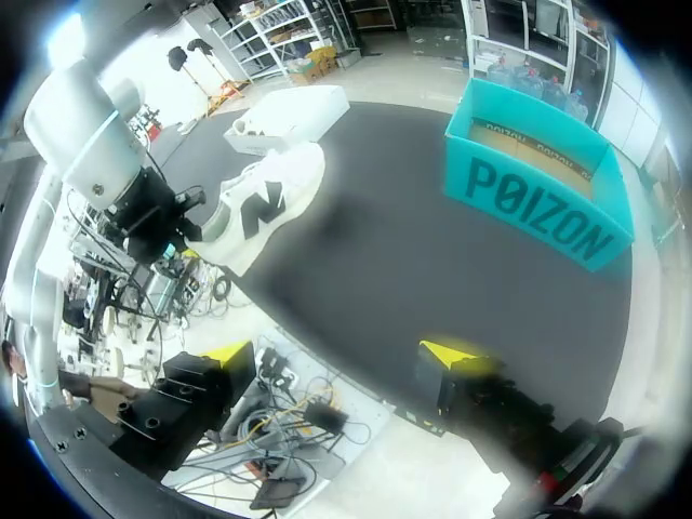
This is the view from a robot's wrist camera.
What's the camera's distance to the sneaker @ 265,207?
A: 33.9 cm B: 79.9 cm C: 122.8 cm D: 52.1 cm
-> A
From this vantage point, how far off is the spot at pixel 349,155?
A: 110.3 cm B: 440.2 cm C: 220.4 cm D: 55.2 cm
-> D
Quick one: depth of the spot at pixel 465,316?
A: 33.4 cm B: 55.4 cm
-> A
